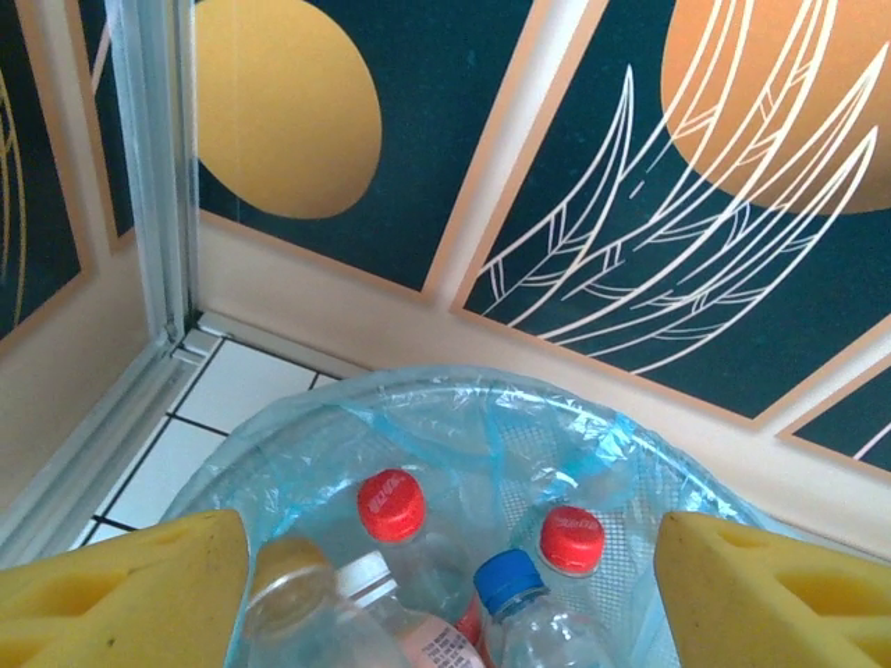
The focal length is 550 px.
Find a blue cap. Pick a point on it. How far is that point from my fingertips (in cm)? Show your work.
Where the fingertips would meet: at (451, 537), depth: about 9.4 cm
Blue cap: at (508, 574), depth: about 25.7 cm
Forward = object depth - fingertip depth = 25.7 - 9.4 = 16.3 cm
Right of the fingertips: about 3.0 cm
Down from the fingertips: about 7.7 cm
Distance = sqrt(forward^2 + right^2 + down^2) = sqrt(16.3^2 + 3.0^2 + 7.7^2) = 18.3 cm
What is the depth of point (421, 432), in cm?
23.4
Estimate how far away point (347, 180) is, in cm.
44.8
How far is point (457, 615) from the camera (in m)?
0.279
